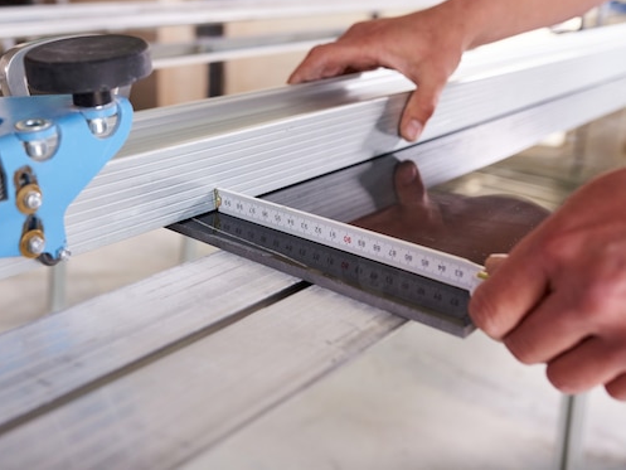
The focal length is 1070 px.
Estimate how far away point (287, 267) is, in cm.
62.5
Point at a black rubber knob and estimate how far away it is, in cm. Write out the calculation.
Location: (87, 66)
Edge pixels: (27, 72), (150, 61)
Apparent span = sqrt((150 - 27)^2 + (72 - 61)^2) = 123 px
True span ≈ 6.4 cm
Distance = focal length * true span / apparent span = 1070 * 6.4 / 123 = 55.7 cm
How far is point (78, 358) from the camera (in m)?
0.544
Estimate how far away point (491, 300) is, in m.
0.535
